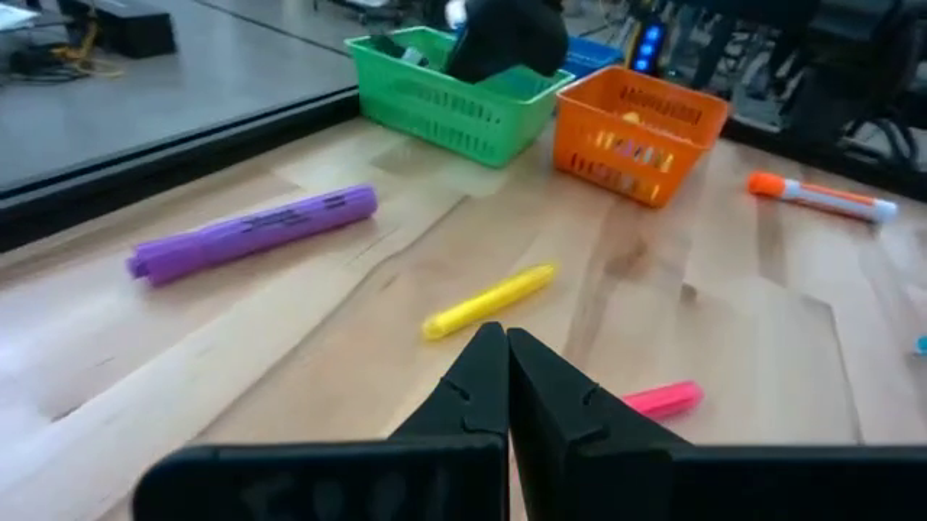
Compute the real length of the purple marker at (175, 255). Answer in cm.
12.1 cm
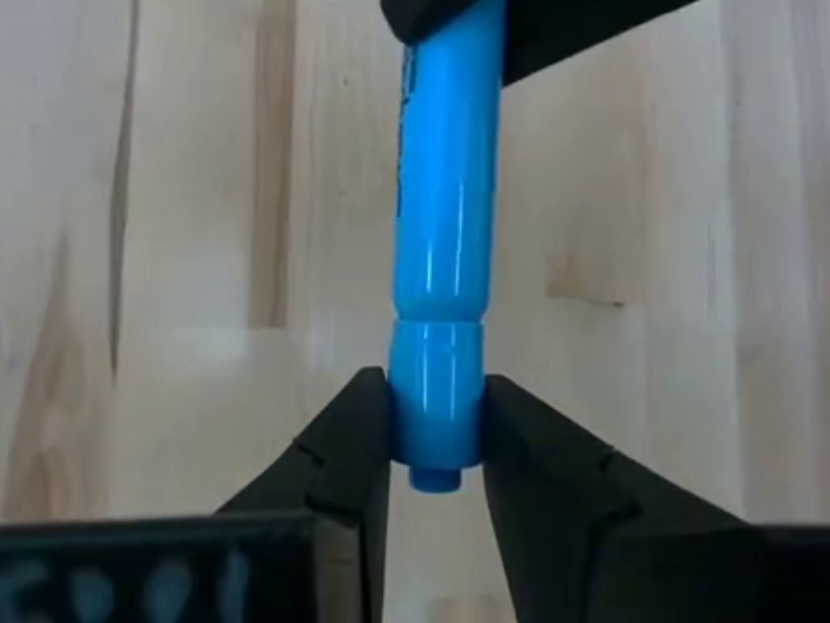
Compute the real length of the marker. Answer in cm.
7.5 cm
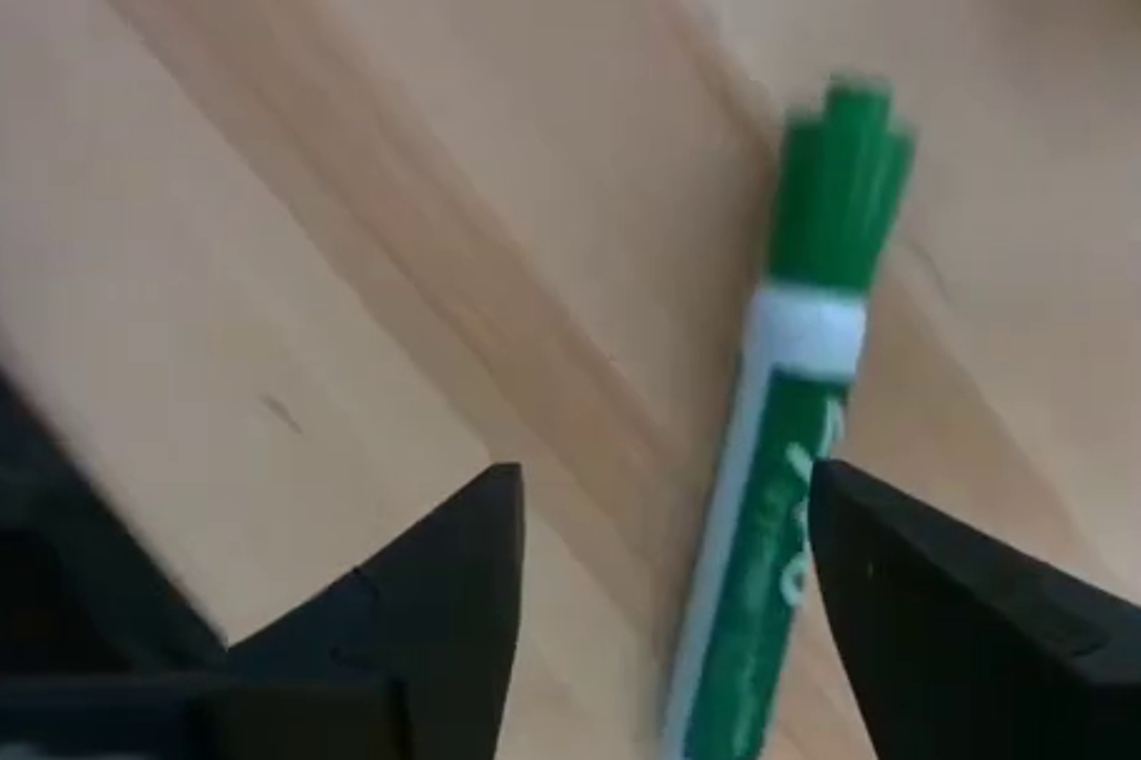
Compute the real length of the green cap at (846, 156). Answer in cm.
2.7 cm
